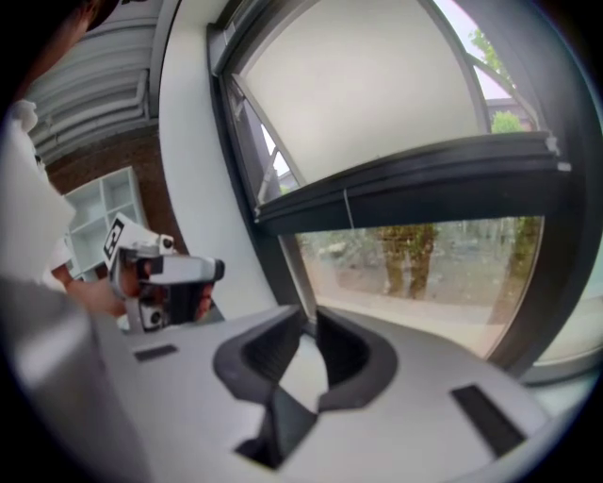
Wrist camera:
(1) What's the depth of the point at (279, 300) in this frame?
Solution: about 65.5 cm
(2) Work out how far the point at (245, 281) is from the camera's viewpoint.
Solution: about 57.1 cm
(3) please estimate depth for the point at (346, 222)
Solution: about 31.1 cm
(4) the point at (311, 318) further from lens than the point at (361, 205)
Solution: yes
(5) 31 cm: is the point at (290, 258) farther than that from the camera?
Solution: yes
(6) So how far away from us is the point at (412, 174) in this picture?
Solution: about 18.5 cm
